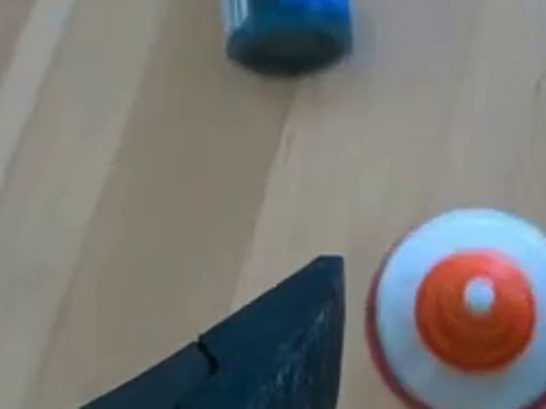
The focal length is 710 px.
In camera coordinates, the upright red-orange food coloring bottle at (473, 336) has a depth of 87 mm.
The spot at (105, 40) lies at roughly 228 mm from the camera.
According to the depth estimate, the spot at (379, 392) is 183 mm from the camera.
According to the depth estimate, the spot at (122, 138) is 219 mm from the camera.
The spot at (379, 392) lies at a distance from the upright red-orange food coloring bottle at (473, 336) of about 101 mm.
